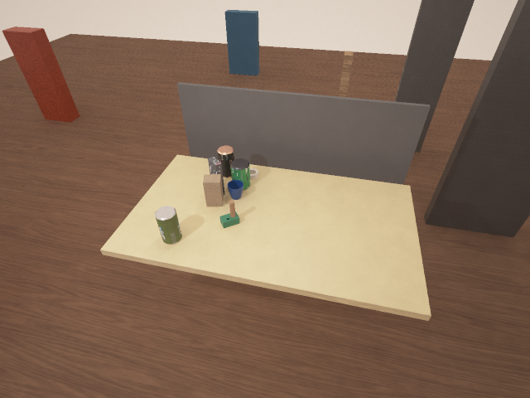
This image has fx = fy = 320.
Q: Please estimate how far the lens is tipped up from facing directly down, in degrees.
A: 49
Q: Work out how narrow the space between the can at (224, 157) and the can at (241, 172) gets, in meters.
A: 0.033
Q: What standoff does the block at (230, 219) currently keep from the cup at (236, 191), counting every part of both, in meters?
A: 0.086
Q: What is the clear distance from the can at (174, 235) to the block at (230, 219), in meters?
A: 0.141
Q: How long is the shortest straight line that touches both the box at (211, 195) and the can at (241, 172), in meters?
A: 0.065
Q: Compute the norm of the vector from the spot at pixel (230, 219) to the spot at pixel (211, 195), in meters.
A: 0.126
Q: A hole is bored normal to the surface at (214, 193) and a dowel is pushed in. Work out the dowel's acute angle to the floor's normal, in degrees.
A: 90
